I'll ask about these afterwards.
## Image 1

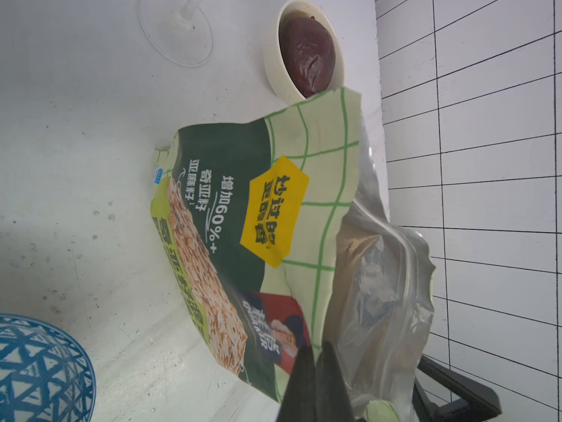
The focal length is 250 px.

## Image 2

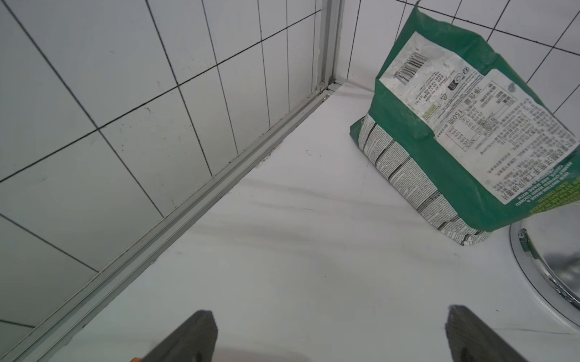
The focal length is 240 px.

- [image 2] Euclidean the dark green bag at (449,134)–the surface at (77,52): 330 mm
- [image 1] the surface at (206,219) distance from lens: 135 mm
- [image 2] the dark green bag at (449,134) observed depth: 229 mm
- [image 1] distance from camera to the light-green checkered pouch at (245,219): 114 mm
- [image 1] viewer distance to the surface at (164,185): 194 mm
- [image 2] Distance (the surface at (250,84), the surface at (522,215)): 359 mm
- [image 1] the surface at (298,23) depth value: 263 mm
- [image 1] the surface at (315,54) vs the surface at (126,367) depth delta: 45 mm
